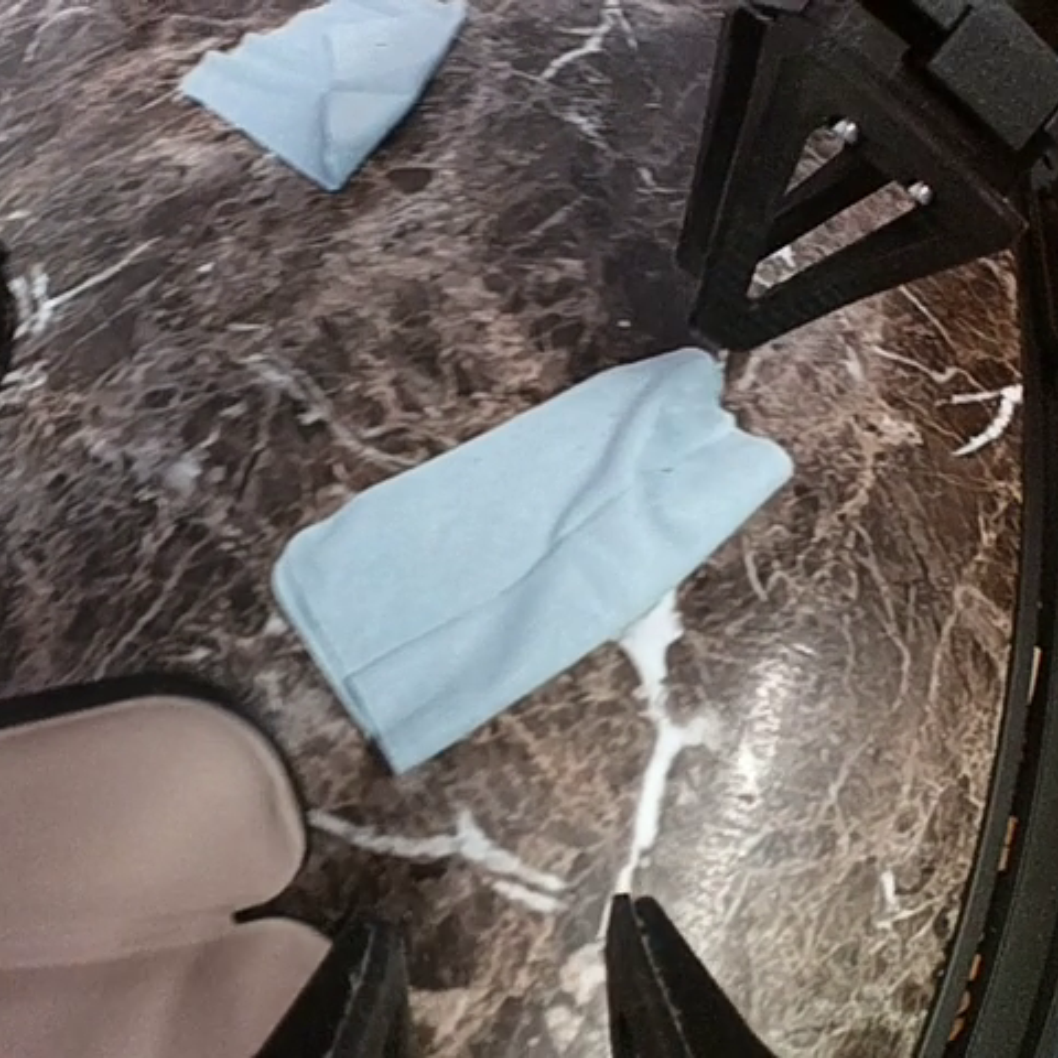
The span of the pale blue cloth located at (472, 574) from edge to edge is 6.4 centimetres.
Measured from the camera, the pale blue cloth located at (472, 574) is 19.1 centimetres away.
